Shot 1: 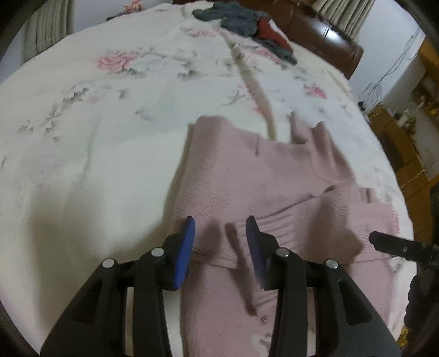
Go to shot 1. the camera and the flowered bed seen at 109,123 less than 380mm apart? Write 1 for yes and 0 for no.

1

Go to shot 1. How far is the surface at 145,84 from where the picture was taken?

about 219mm

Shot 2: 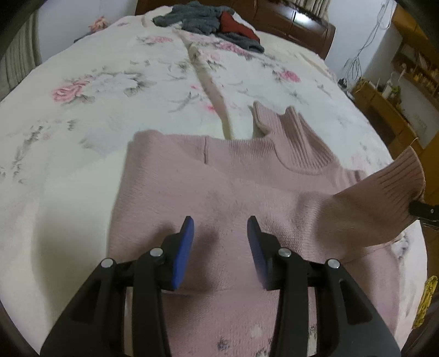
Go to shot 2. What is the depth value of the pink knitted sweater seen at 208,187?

about 177mm

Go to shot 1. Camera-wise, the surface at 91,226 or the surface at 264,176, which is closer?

the surface at 91,226

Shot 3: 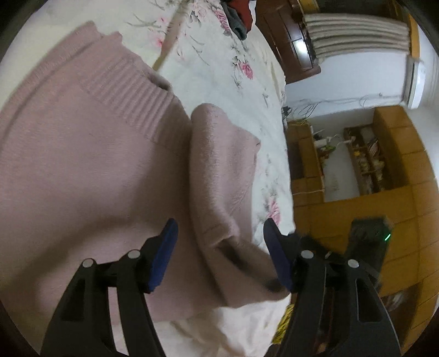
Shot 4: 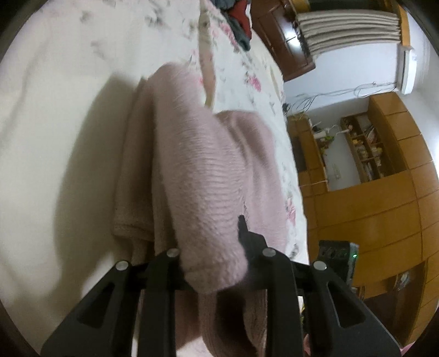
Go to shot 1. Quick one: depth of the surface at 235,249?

about 135mm

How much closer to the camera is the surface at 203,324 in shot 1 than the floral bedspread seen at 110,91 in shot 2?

134mm

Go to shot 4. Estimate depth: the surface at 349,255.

about 194mm

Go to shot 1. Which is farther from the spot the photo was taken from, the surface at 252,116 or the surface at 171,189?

the surface at 252,116

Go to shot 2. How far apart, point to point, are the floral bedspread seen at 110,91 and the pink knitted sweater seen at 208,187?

about 261mm

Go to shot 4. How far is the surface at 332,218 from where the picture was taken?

about 1438mm

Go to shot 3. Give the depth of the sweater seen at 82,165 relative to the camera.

about 98mm

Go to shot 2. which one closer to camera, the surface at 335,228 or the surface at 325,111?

the surface at 335,228

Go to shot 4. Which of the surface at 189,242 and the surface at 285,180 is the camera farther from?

the surface at 285,180

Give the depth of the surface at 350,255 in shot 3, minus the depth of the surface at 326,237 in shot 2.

25mm

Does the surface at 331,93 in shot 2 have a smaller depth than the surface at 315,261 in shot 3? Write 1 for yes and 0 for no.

0

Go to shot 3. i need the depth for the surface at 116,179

about 127mm

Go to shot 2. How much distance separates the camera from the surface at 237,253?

about 145mm

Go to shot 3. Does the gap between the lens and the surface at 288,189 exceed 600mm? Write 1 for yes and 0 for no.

1

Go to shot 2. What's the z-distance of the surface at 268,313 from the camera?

about 115mm

